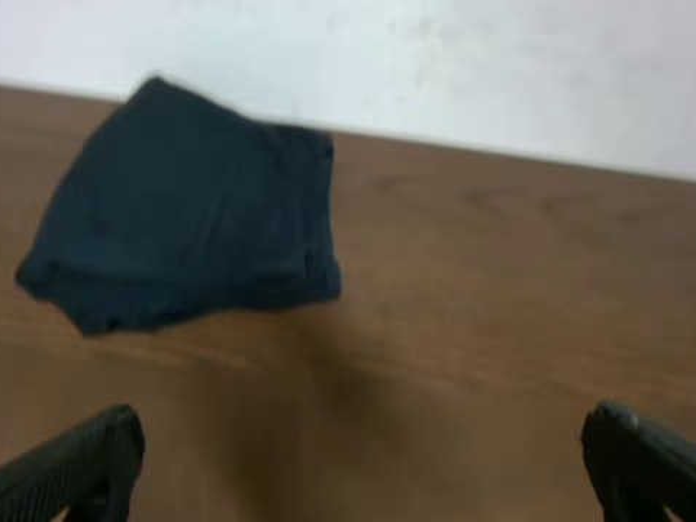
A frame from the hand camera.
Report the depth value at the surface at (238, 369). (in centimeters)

~38.1cm

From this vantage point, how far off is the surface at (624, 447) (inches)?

~3.1in

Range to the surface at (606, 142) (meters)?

~0.609m

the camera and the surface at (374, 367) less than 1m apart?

yes

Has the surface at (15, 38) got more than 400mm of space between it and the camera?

yes

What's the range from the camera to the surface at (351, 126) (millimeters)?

~609mm

